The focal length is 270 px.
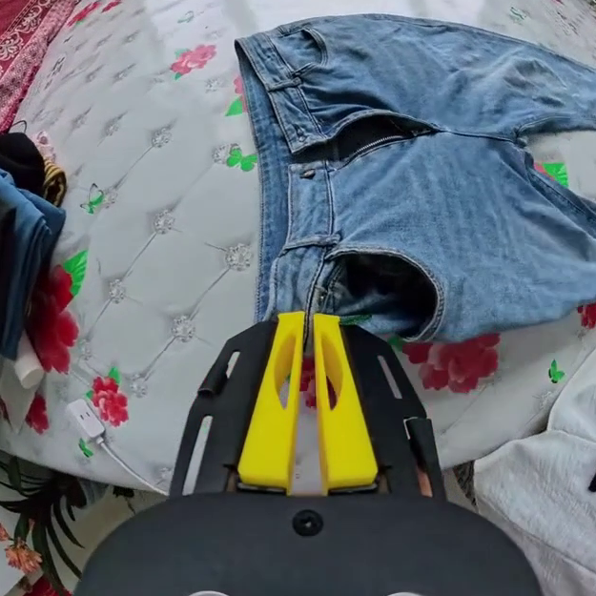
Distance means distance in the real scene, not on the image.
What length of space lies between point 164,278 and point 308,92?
31.5cm

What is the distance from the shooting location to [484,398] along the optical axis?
0.925 ft

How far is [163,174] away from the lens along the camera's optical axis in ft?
1.067

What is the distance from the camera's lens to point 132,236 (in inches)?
12.94

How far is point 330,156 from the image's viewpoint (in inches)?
12.03

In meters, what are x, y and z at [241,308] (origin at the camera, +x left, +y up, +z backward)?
(0.067, -0.012, -0.314)

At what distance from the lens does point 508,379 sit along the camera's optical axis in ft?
0.913

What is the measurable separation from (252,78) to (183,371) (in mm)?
416

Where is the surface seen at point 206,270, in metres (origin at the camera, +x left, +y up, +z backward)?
(0.112, 0.034, -0.318)

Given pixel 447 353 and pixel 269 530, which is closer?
pixel 269 530

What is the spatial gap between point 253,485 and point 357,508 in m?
0.028

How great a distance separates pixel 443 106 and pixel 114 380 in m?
0.604

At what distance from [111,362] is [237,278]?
235 mm

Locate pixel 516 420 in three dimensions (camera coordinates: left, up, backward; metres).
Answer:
(-0.309, -0.170, -0.275)

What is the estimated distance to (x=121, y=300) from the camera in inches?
13.01

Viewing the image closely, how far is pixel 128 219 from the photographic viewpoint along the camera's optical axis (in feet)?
1.081

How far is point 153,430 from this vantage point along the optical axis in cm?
32.6

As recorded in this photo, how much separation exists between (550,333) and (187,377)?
504 millimetres

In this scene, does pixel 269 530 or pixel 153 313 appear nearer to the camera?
pixel 269 530

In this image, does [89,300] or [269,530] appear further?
[89,300]

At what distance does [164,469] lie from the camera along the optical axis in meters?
0.322
